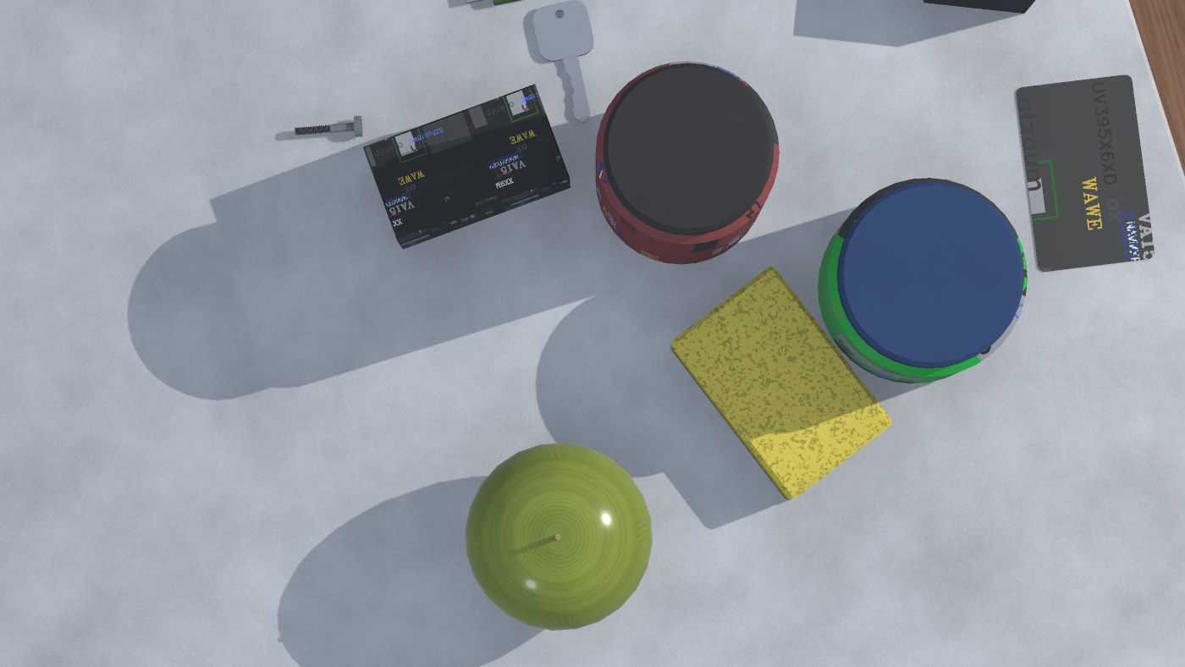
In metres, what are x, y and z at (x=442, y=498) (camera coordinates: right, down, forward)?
(-0.069, 0.076, 1.686)

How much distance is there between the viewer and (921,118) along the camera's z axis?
169.5 centimetres

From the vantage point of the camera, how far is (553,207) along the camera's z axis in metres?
1.693

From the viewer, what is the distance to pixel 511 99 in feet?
5.397

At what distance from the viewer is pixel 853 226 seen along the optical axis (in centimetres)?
159.5

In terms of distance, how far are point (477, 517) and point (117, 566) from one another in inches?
7.02

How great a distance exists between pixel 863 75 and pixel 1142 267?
0.511ft

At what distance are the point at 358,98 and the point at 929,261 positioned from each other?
285 millimetres

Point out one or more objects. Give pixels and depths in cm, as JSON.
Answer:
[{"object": "box", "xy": [467, 167], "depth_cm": 164.3}, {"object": "jar", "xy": [685, 162], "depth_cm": 154.8}]

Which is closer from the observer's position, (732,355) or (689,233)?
(689,233)

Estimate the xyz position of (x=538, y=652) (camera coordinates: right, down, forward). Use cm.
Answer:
(-2.5, 14.6, 168.2)

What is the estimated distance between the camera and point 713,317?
1661mm

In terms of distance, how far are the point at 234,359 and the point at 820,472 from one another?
0.274 metres

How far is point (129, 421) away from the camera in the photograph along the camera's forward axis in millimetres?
1688

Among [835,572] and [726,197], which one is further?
[835,572]

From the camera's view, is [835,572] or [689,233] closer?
[689,233]

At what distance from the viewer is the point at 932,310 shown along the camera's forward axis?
5.222 ft

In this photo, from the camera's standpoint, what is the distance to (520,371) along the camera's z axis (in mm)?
1689
